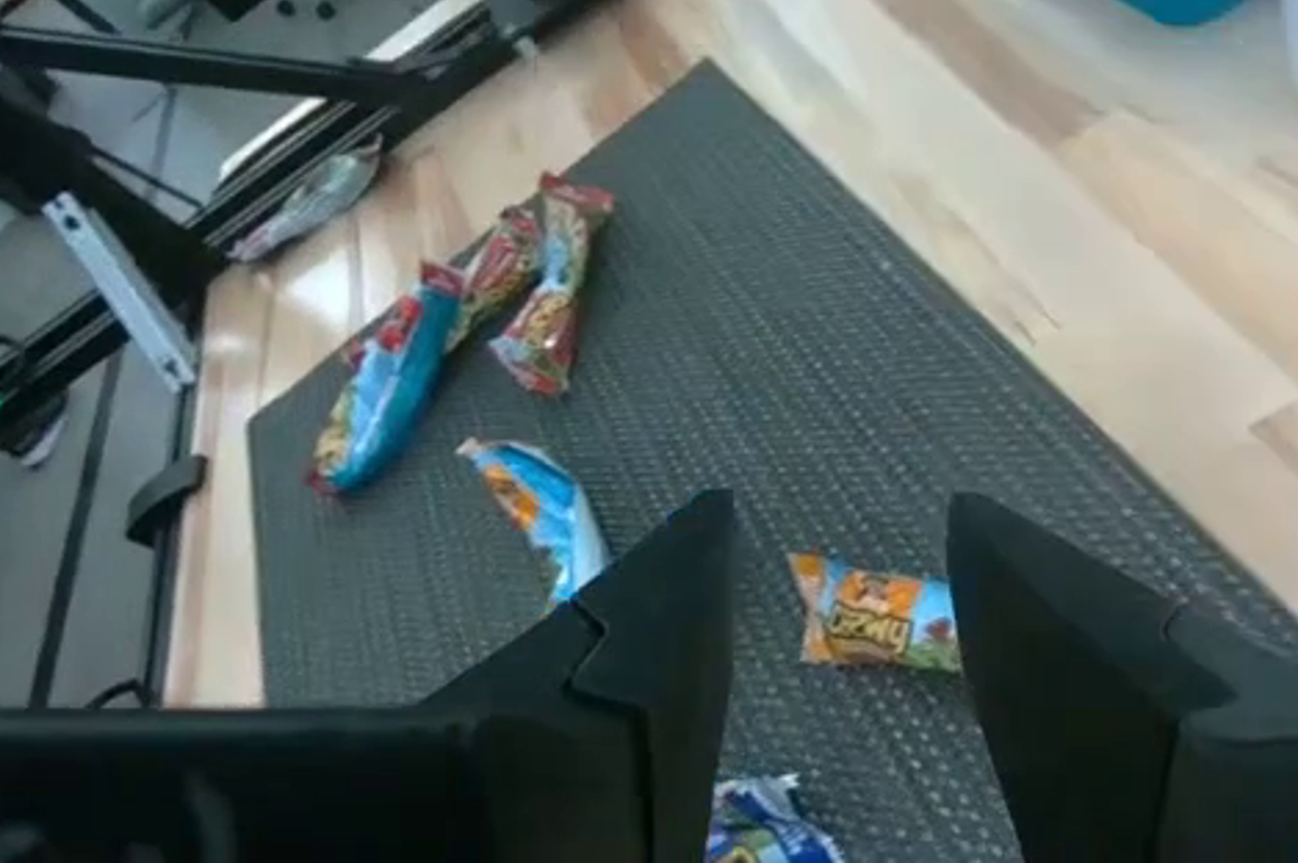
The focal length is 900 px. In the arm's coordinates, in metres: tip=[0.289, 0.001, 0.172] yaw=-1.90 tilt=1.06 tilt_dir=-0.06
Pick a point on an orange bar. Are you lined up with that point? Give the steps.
Orange bar: at (870, 615)
Spot straight below the gripper: (1088, 810)
Offset right in the image ≈ -0.049 m
Offset up in the image ≈ 0.054 m
Image right, in the arm's axes = (cos(yaw), sin(yaw)) = (cos(-1.90), sin(-1.90)) = (-0.323, -0.946)
Image up, in the arm's axes = (-sin(yaw), cos(yaw)) = (0.946, -0.323)
Move = offset right × image right + offset up × image up = -0.049 × (-0.323, -0.946) + 0.054 × (0.946, -0.323) = (0.067, 0.029) m
Goal = tip + move = (0.289, 0.001) + (0.067, 0.029) = (0.356, 0.030) m
Length of the move = √(0.067² + 0.029²) = 0.073 m
Lined up (within 0.02 m)? 0.073 ≥ 0.02, so no
